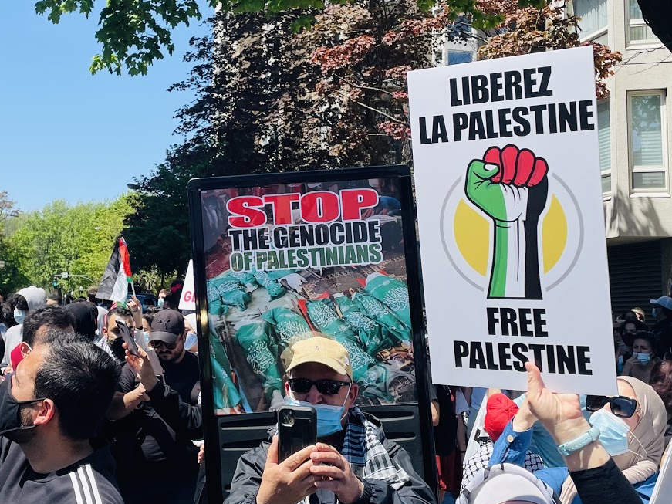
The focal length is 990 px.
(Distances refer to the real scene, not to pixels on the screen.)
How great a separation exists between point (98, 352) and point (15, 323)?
9052mm

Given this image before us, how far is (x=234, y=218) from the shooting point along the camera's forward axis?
4.92 metres

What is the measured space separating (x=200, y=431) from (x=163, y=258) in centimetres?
2525

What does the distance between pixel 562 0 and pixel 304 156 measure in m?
6.19

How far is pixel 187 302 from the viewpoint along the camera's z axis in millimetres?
11881

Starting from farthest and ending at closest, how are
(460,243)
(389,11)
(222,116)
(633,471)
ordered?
(222,116) → (389,11) → (633,471) → (460,243)

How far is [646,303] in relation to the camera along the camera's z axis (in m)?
23.9

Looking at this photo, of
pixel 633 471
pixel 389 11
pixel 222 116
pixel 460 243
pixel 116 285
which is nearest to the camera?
pixel 460 243

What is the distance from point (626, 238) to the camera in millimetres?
23613

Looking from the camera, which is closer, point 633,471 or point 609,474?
point 609,474

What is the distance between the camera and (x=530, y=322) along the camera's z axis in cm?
282

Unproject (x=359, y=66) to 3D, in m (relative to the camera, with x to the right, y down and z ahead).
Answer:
(0.46, -3.65, 19.55)

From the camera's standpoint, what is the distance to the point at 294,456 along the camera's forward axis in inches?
104

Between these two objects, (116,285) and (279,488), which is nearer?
(279,488)

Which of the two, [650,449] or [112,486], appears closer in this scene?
[112,486]

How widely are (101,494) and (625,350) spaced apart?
9.63m

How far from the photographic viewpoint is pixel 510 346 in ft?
9.37

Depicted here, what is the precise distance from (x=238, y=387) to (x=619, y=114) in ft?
65.3

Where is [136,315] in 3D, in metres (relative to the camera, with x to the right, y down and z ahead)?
(-1.23, 0.39, 6.04)

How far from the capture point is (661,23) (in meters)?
11.0

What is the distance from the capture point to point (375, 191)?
4963 mm

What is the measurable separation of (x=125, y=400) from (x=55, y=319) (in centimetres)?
60

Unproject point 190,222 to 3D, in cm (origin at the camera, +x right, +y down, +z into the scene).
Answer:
(-72, -15, 489)
